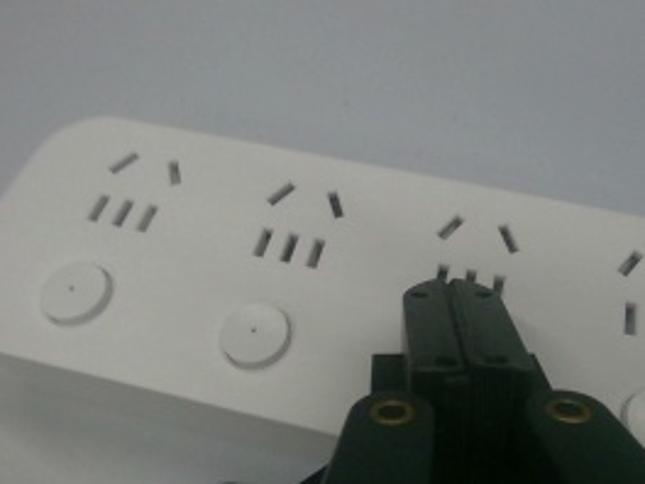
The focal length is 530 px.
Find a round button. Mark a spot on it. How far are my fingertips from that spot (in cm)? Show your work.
Where the fingertips would meet: pixel (429, 333), depth ≈ 11.2 cm
Round button: pixel (257, 326), depth ≈ 11.0 cm
Forward = object depth − fingertip depth = 11.0 − 11.2 = -0.2 cm
Right of the fingertips ≈ -3.6 cm
Down from the fingertips ≈ -0.2 cm
Distance = √(forward² + right² + down²) = √((-0.2)² + (-3.6)² + (-0.2)²) = 3.6 cm
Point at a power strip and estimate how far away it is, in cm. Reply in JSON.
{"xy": [189, 265], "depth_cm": 11.8}
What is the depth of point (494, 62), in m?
0.195
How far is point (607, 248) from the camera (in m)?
0.122
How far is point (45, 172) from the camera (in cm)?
12.9
